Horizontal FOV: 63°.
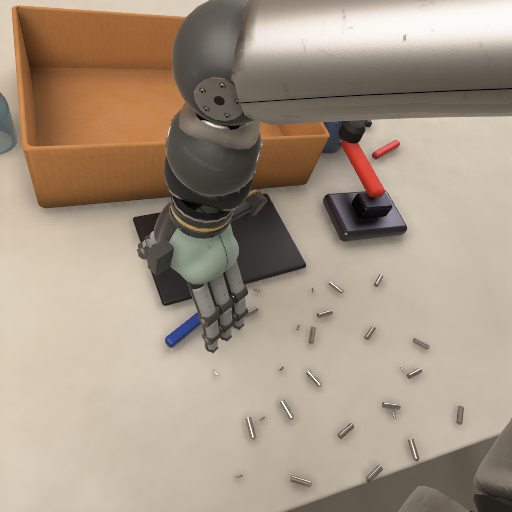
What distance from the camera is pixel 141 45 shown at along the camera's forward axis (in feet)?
2.653

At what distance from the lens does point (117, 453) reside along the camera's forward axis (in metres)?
0.476

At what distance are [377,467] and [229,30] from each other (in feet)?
1.707

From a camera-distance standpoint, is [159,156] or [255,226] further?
[255,226]

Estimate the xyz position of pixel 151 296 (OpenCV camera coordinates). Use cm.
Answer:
(-14.8, 5.7, 59.3)

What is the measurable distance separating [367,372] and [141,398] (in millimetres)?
316

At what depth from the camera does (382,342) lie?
64.2 cm

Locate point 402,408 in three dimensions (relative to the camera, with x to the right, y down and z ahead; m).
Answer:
(0.206, 0.215, 0.590)

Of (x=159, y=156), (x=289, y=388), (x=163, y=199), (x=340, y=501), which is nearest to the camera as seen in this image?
(x=289, y=388)

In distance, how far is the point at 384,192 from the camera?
73.0 cm

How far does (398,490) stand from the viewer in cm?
122.7

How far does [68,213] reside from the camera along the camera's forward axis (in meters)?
0.635

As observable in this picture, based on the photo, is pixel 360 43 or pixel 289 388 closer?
pixel 360 43

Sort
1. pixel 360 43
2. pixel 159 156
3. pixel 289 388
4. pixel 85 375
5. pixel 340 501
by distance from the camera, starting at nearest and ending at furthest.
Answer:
pixel 360 43 < pixel 85 375 < pixel 289 388 < pixel 159 156 < pixel 340 501

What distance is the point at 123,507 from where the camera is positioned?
0.450 metres

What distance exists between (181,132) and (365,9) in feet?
0.496

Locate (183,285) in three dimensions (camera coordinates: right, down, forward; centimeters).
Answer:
(-10.4, 4.2, 60.3)

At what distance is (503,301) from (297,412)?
454 mm

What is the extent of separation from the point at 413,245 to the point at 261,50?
2.056ft

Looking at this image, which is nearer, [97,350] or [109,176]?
[97,350]

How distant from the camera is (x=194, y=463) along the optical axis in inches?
19.26

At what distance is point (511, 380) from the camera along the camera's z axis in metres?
0.660

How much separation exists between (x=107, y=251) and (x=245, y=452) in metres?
0.337
